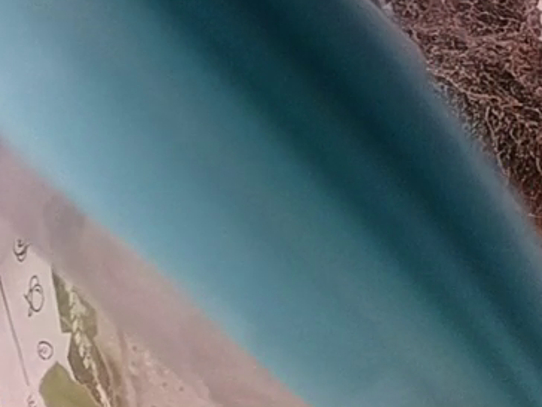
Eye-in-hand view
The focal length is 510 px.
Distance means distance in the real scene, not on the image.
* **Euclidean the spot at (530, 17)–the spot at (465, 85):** 5cm.
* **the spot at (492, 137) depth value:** 22cm.
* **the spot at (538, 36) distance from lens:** 22cm.
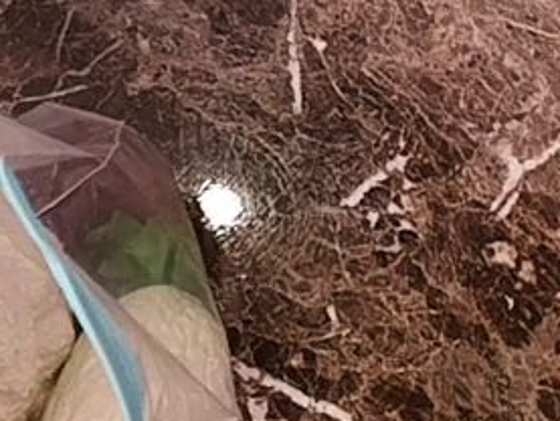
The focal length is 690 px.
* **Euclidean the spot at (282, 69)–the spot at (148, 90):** 7cm.
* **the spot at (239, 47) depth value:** 37cm.
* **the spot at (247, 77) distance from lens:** 36cm.
